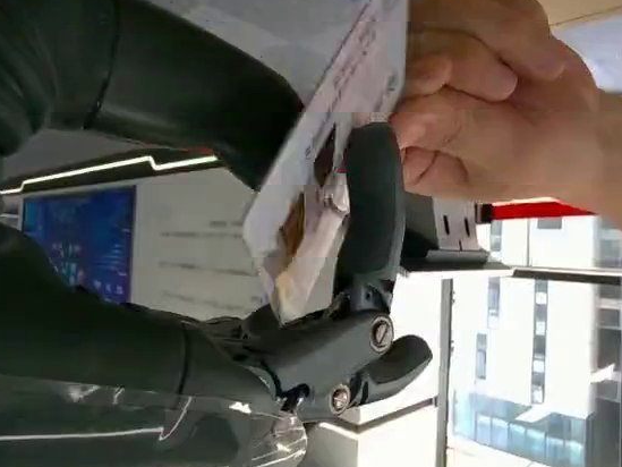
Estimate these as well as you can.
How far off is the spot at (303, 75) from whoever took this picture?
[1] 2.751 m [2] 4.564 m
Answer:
[1] 2.751 m
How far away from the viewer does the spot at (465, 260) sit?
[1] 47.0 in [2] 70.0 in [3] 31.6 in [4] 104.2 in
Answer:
[1] 47.0 in
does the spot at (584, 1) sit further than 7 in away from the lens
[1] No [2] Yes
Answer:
[2] Yes
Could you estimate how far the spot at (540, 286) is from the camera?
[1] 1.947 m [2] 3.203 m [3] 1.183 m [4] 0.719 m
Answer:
[2] 3.203 m
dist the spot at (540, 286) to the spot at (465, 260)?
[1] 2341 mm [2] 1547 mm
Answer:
[1] 2341 mm
